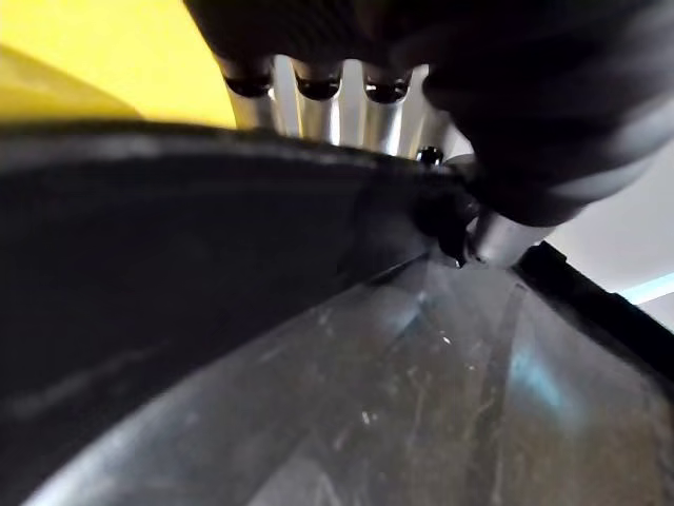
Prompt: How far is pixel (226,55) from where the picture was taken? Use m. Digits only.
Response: 0.065

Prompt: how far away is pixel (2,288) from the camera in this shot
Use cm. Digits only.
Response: 4.3

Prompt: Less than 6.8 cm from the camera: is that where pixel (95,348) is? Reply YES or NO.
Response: YES

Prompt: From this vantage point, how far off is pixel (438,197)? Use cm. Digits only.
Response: 9.1

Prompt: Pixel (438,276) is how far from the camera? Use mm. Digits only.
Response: 134

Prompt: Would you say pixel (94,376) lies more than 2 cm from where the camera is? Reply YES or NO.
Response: YES

